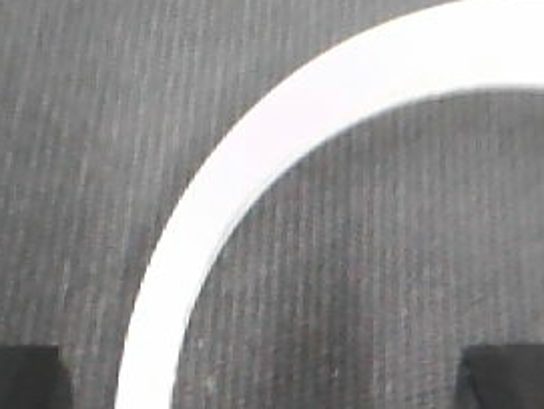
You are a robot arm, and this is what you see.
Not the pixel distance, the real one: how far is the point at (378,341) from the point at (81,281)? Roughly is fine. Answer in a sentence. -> The vector from the point at (378,341) to the point at (81,281) has a length of 2 in.
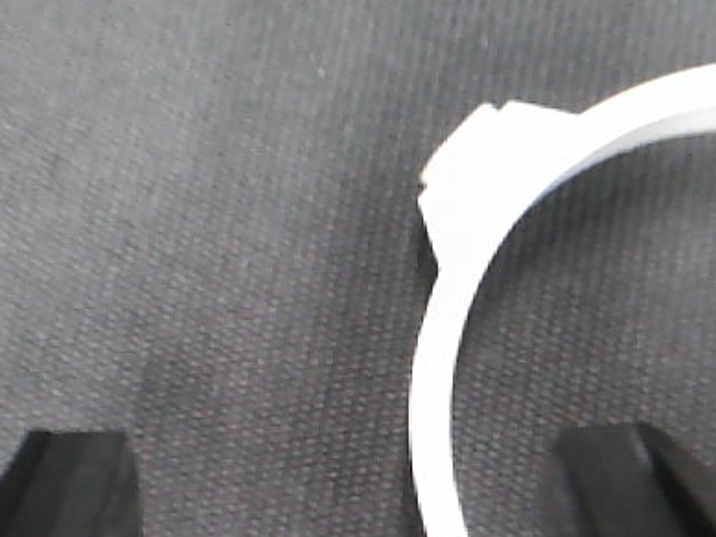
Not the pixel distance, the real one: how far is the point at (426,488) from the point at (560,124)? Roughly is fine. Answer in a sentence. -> The vector from the point at (426,488) to the point at (560,124) has a length of 3 in.
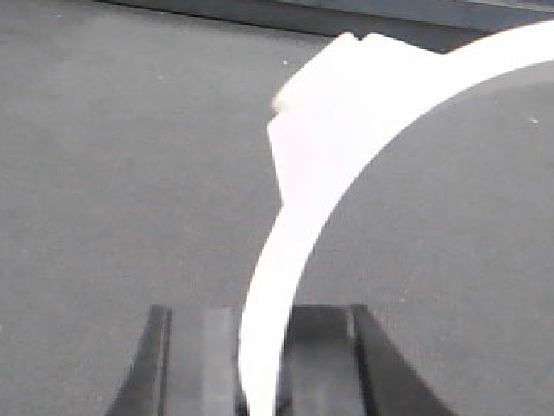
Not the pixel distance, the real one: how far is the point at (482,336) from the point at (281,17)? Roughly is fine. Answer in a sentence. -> The vector from the point at (482,336) to the point at (281,17) has a length of 24 in.
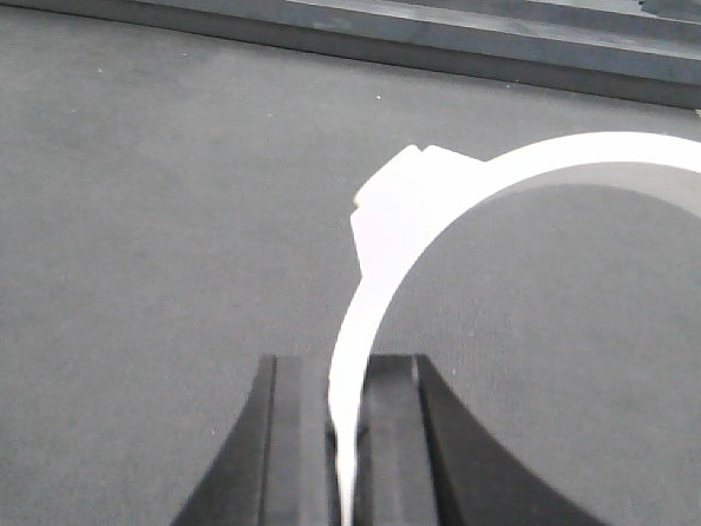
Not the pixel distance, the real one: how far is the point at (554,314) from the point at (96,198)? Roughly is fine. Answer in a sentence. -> The vector from the point at (554,314) to the point at (96,198) has a length of 19 in.
